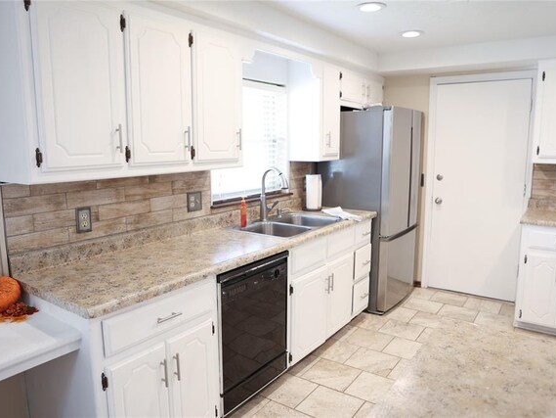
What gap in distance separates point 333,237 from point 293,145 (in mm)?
906

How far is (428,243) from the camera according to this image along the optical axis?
4371 mm

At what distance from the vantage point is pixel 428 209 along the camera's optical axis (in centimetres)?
432

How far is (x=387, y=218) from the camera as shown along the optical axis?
355cm

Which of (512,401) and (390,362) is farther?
(390,362)

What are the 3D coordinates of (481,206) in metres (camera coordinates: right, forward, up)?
(1.92, 4.08, 0.03)

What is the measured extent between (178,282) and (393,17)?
219 cm

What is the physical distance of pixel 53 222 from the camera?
1991mm

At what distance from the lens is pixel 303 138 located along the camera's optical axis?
343 centimetres

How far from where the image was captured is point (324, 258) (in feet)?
9.63

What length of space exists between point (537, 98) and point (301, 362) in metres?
2.72

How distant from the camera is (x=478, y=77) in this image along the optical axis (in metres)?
3.95

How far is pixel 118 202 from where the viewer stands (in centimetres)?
226

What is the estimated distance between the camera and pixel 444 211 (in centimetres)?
426

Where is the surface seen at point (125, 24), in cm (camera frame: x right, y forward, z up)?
(-67, 187, 80)

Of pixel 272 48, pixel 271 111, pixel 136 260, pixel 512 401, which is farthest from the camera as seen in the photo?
pixel 271 111

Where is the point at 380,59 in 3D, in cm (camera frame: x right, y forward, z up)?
(95, 400, 139)

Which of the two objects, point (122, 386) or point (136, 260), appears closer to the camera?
point (122, 386)

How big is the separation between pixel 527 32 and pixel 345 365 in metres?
2.77

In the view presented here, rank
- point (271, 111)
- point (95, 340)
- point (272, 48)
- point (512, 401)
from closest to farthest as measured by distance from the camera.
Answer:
point (512, 401) < point (95, 340) < point (272, 48) < point (271, 111)

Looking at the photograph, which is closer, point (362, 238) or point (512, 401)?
point (512, 401)

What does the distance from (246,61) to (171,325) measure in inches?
62.9

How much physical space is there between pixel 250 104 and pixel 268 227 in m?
0.92
